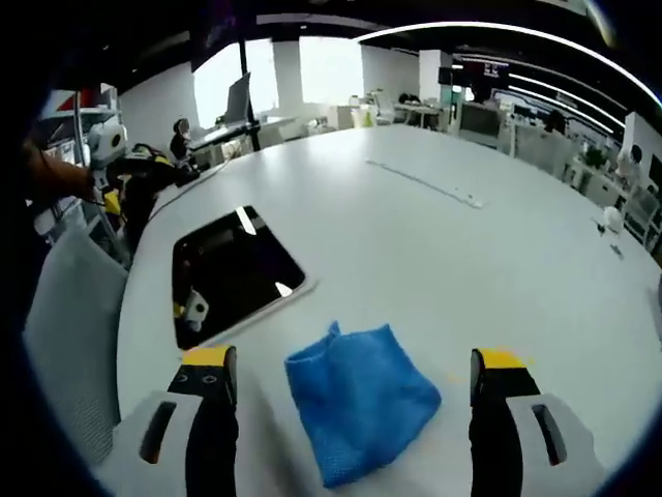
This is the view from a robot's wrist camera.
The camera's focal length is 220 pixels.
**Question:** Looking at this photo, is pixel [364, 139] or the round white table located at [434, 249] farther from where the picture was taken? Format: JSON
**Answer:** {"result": "pixel [364, 139]"}

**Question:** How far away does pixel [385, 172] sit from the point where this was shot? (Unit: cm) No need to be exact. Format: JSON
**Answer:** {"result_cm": 43}

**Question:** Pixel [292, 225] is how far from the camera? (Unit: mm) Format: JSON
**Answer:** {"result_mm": 301}

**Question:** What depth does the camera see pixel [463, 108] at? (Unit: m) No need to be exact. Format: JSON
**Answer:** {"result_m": 1.32}

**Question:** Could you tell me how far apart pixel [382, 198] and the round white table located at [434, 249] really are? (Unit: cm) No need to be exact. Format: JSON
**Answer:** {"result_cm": 14}

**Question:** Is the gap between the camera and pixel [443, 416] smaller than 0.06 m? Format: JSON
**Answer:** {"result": false}

